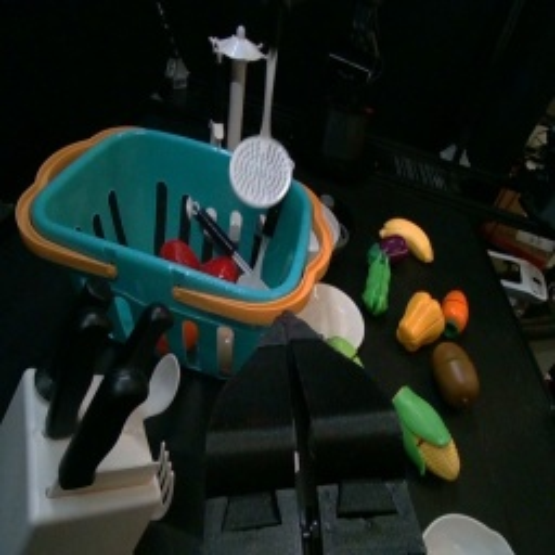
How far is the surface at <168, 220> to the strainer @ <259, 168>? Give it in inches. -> about 5.8 in
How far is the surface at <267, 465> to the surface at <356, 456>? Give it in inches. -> about 0.7 in
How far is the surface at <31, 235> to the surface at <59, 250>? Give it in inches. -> about 1.1 in
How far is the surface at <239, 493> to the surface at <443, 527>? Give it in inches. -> about 13.6 in
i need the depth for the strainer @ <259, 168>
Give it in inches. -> about 16.9 in
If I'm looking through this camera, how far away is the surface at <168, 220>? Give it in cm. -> about 48.1 cm
